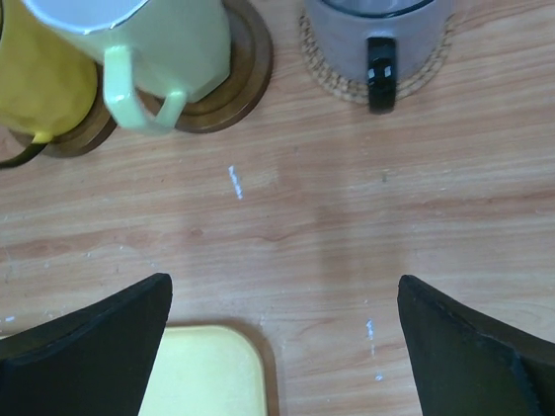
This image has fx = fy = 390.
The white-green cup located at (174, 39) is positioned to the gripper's left.
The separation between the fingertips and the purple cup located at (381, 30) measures 133 mm.
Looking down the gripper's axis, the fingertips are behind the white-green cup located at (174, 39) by 125 mm.
